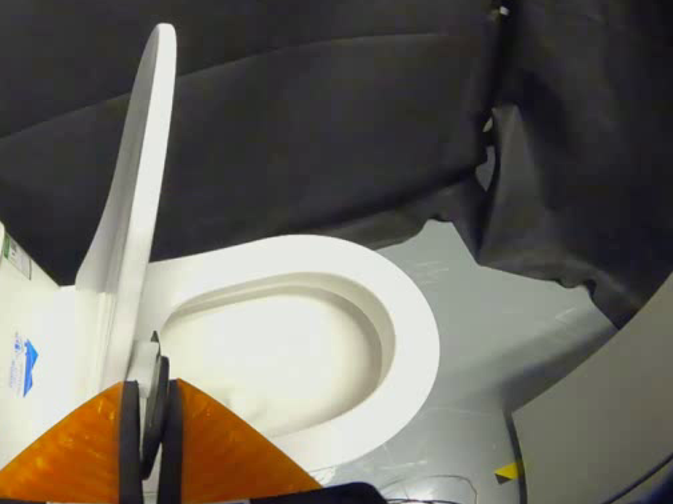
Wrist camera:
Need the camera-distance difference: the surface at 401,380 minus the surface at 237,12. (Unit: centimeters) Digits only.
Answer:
-8.4
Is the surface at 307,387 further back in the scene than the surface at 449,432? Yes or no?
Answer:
No.
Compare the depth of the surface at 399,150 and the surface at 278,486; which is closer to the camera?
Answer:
surface at 278,486
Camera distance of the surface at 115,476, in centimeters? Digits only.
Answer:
8.0
